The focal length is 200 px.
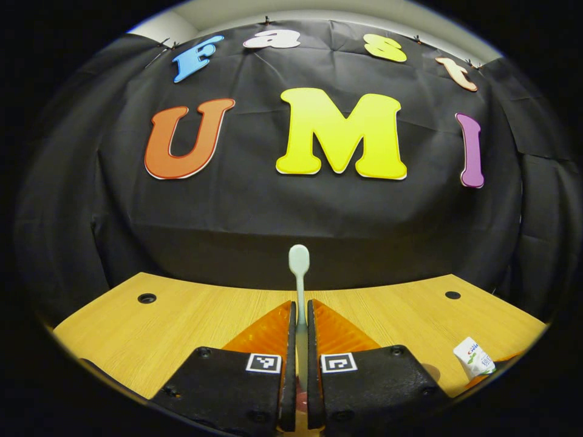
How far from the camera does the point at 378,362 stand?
0.053 meters

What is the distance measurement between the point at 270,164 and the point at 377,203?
0.284 m

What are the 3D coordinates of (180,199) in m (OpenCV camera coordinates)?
(-0.290, -0.056, 0.447)

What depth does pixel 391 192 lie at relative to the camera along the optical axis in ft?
1.468

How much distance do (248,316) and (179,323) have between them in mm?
139

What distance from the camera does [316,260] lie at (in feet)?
1.505

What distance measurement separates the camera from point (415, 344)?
204 mm

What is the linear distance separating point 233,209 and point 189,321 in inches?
11.84

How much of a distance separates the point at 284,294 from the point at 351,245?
0.700ft

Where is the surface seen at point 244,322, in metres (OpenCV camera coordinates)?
(-0.090, 0.215, 0.302)

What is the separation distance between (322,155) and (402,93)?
0.403 metres

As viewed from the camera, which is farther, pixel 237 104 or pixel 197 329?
pixel 237 104

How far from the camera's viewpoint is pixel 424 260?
0.465 m

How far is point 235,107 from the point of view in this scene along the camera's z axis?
452 mm

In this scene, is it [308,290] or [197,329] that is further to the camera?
[308,290]

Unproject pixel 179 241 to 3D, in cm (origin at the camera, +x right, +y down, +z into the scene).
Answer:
(-29.7, 6.6, 44.9)

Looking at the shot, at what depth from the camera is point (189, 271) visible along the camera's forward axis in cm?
46.2

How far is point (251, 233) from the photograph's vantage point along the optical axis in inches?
17.79

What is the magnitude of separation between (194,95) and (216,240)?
530 mm

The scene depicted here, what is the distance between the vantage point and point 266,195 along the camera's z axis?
1.486ft

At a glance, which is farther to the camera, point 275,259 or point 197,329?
point 275,259
